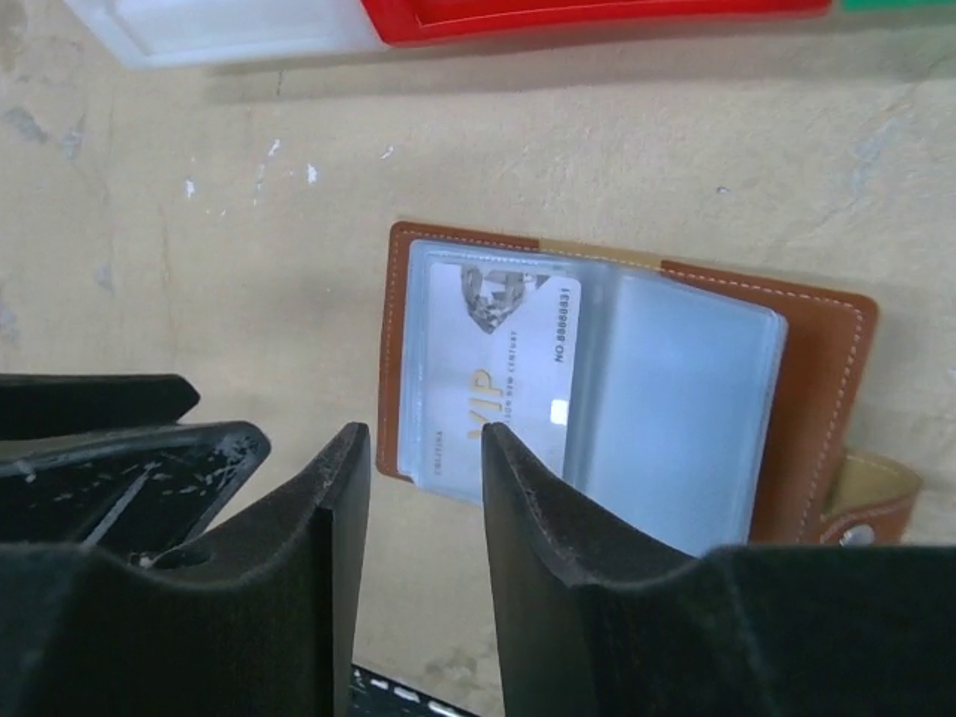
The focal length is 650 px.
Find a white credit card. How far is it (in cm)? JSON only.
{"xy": [501, 306], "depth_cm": 21.9}
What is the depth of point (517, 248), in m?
0.220
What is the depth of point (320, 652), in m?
0.079
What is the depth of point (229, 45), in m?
0.223
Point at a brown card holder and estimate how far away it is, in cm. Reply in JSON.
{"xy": [835, 492], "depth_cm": 18.5}
